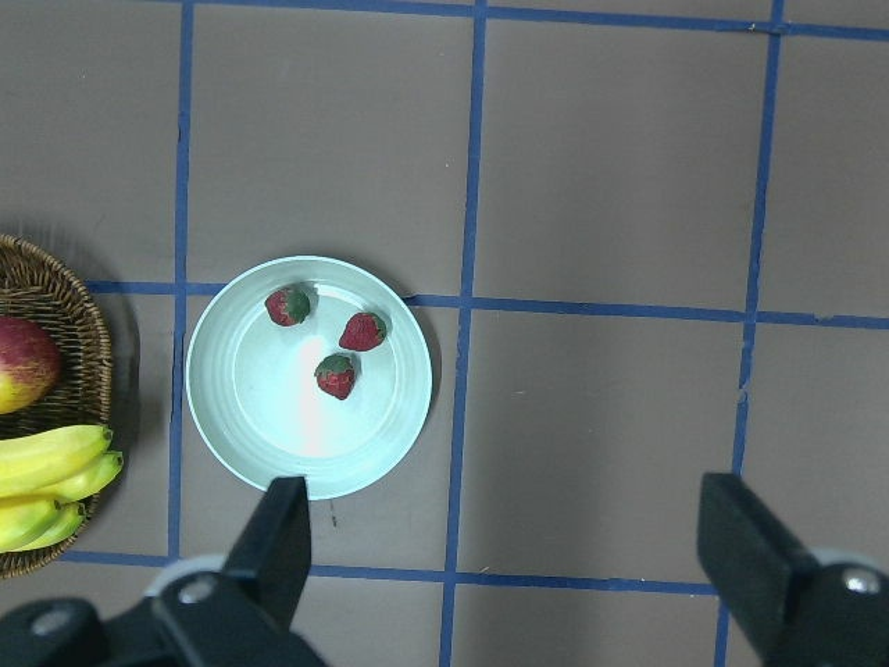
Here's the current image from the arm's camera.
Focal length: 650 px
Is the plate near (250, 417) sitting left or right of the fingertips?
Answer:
left
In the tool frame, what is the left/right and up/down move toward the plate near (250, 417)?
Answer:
19.2 cm left; 11.2 cm down
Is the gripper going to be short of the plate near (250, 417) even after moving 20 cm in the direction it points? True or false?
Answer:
true
